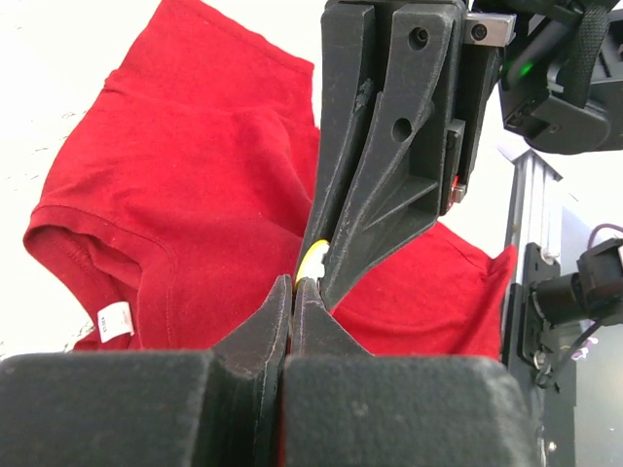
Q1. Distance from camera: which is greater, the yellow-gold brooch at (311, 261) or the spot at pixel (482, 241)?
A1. the spot at pixel (482, 241)

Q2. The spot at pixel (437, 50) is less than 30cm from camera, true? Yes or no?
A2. yes

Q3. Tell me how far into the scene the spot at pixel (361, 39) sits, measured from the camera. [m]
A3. about 0.154m

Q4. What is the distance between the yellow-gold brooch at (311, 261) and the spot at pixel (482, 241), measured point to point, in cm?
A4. about 44.4cm

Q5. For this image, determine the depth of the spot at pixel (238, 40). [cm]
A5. about 44.3cm

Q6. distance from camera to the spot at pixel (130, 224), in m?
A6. about 0.300m

